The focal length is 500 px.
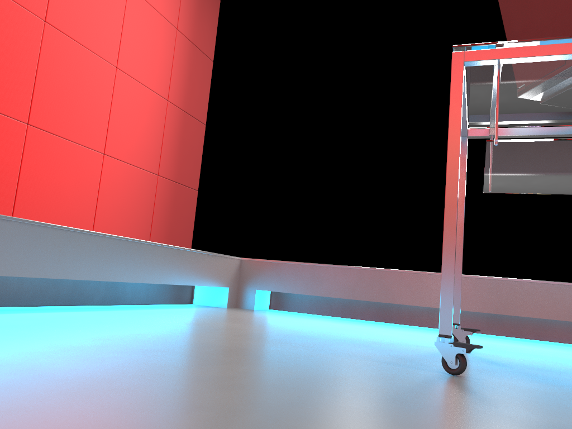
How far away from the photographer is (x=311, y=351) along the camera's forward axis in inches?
44.4

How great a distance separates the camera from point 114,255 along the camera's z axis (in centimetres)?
164

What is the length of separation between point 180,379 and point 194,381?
0.02 meters

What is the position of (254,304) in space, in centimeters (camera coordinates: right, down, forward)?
(-16, 45, 246)

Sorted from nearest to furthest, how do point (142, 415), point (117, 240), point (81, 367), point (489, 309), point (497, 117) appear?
point (142, 415), point (81, 367), point (497, 117), point (117, 240), point (489, 309)

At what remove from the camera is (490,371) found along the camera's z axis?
3.51 ft

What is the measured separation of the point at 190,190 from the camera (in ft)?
11.6

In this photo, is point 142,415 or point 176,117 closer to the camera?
point 142,415

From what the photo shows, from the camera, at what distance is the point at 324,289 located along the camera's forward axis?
235 centimetres

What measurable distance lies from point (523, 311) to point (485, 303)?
0.48 ft

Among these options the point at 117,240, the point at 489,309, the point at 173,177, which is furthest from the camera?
the point at 173,177

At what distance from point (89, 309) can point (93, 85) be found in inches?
56.4

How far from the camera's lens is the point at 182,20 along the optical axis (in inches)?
132

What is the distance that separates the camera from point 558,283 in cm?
201

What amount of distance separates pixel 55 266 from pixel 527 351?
1.48 m

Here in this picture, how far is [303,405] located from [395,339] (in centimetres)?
105

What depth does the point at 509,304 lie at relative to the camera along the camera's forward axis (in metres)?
2.06

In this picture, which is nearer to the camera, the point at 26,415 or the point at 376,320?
the point at 26,415

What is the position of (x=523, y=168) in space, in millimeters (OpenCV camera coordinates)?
(576, -112, 1200)

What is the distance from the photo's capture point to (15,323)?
1.14 meters

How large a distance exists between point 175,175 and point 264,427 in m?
2.96

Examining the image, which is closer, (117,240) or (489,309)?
(117,240)

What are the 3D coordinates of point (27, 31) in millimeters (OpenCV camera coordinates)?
(-1163, -822, 2224)
